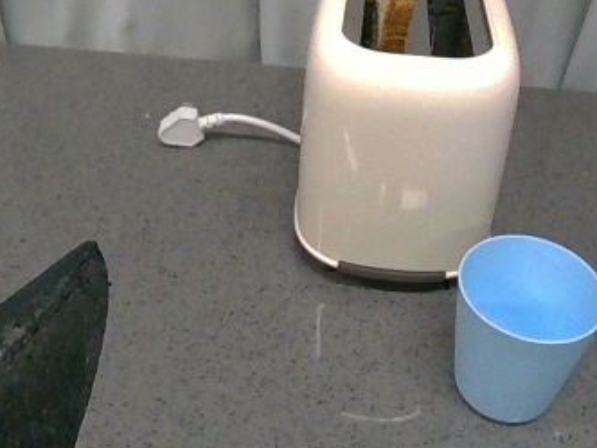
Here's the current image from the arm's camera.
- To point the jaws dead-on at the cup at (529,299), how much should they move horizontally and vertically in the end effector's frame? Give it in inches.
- right by 4.2 in, then down by 9.0 in
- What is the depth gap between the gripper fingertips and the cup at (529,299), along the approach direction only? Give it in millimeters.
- 243 mm
